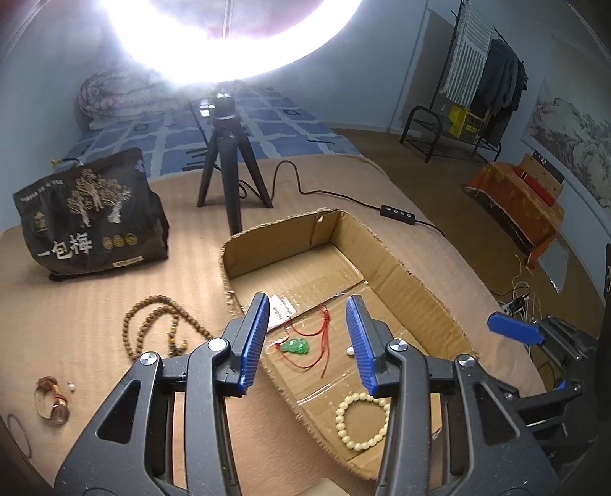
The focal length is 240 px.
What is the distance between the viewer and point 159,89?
25.85 inches

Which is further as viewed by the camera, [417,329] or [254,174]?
[254,174]

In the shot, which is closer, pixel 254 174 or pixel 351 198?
pixel 254 174

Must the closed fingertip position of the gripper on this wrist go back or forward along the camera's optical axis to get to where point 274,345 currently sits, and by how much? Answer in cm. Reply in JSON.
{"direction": "forward", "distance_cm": 9.3}

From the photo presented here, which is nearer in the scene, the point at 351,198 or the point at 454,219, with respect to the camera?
the point at 351,198

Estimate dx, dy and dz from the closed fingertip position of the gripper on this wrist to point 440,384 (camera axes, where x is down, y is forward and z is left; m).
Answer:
(0.014, -0.072, -0.046)

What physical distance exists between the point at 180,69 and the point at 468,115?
2214 millimetres

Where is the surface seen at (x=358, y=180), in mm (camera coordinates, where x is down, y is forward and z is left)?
(-133, 496, -115)

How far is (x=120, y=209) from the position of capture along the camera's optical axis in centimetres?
21.0

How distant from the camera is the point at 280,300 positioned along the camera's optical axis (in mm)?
258

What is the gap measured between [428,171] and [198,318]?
170.1 cm

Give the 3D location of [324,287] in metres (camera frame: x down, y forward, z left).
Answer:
(0.056, 0.280, -0.021)

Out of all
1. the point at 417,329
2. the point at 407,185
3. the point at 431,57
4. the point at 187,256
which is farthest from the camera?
the point at 431,57

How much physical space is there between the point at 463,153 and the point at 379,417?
9.270 feet

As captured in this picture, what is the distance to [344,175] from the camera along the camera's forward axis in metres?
0.497

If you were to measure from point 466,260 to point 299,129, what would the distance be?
0.902m

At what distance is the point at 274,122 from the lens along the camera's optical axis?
726 mm

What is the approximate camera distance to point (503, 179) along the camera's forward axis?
1077 millimetres

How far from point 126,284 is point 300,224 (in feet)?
0.796

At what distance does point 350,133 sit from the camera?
1.727 meters

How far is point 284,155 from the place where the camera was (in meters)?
0.542

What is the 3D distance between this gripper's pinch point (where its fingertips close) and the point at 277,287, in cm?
14.5

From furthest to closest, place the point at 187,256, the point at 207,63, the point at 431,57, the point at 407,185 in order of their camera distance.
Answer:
the point at 431,57 > the point at 407,185 > the point at 187,256 > the point at 207,63

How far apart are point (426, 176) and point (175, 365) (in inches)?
65.94

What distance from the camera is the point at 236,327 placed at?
0.295 feet

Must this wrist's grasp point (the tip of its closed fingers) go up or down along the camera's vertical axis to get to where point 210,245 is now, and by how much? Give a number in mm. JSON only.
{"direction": "up", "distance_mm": 29}

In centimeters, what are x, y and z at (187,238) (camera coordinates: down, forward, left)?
(-0.4, 31.0, 17.2)
